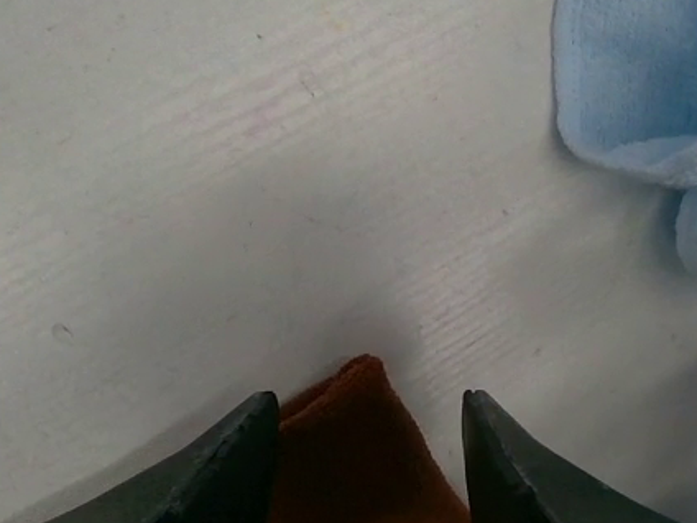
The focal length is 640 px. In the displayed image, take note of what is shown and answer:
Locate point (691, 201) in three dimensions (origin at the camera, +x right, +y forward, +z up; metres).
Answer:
(0.094, 0.168, 0.017)

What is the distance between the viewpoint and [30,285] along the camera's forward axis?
168 mm

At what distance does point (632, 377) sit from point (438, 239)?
0.251ft

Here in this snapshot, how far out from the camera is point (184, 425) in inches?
6.94

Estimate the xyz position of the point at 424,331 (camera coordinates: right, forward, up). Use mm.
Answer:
(22, 181, -20)

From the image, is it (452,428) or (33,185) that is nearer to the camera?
(33,185)

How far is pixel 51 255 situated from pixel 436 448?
116mm

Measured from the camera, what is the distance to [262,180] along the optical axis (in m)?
0.17

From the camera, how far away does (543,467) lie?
9.3 cm

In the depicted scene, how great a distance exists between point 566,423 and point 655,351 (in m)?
0.04

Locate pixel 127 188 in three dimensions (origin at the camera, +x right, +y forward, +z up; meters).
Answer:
(-0.055, 0.167, 0.018)

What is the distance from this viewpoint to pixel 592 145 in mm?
172

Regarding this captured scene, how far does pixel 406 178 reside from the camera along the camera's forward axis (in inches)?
6.87

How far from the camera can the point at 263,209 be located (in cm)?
17.2

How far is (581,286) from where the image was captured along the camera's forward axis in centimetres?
18.4

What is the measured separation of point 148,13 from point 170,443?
110mm

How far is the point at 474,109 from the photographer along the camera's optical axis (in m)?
0.17

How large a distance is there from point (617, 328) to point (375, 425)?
0.260 feet
